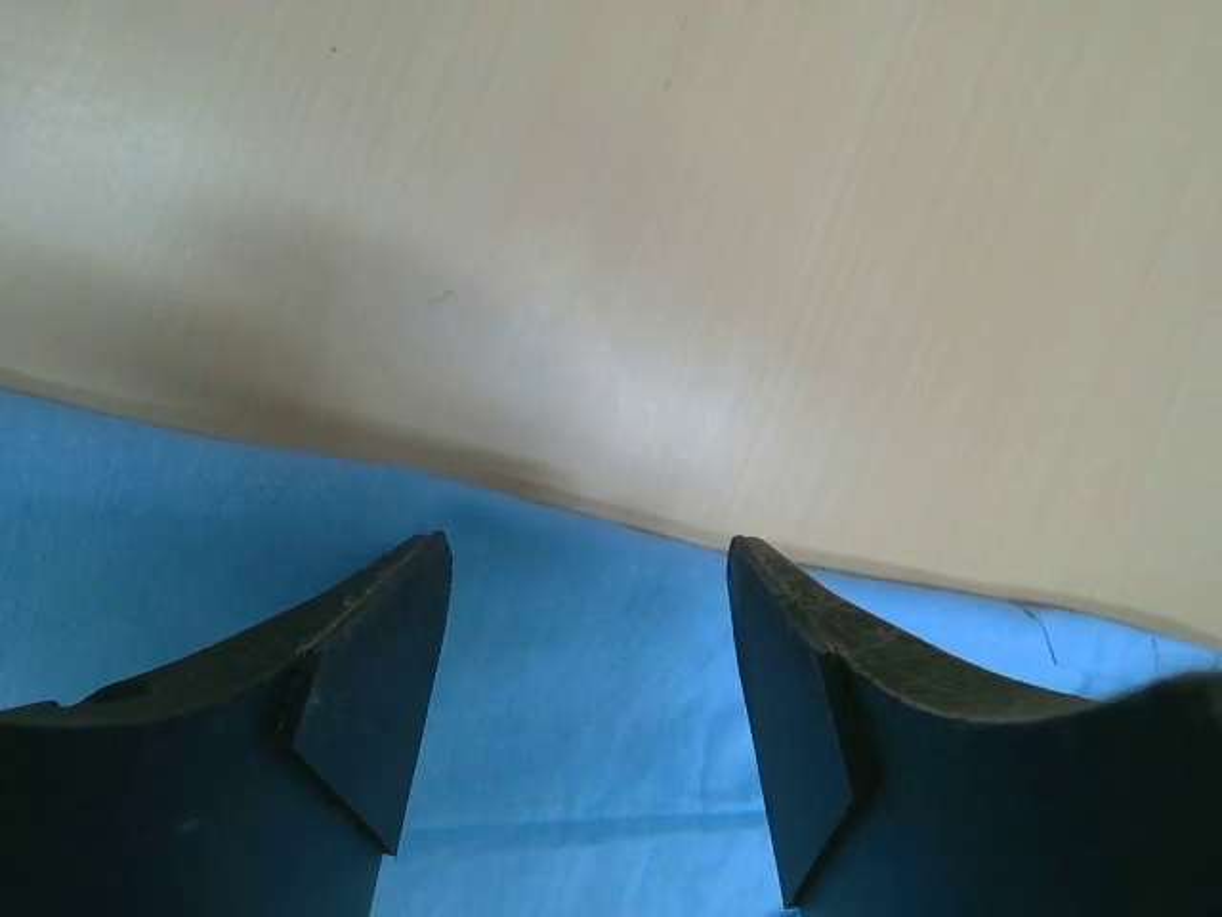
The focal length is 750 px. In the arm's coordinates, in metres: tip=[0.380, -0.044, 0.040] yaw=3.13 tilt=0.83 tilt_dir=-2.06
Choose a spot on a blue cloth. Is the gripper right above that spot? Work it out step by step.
Blue cloth: pixel (587, 784)
Spot straight below the gripper: (542, 523)
Offset right in the picture ~ 0.010 m
Offset up in the picture ~ -0.068 m
Picture right, in the arm's axes = (cos(yaw), sin(yaw)) = (cos(3.13), sin(3.13)) = (-1.000, 0.012)
Picture up, in the arm's axes = (-sin(yaw), cos(yaw)) = (-0.012, -1.000)
Move = offset right * picture right + offset up * picture up = 0.010 * (-1.000, 0.012) + (-0.068) * (-0.012, -1.000) = (-0.009, 0.068) m
Target = tip + move = (0.380, -0.044) + (-0.009, 0.068) = (0.371, 0.024) m
Length of the move = sqrt((-0.009)**2 + 0.068**2) = 0.069 m
Lined up (within 0.02 m)? 0.069 >= 0.02, so no
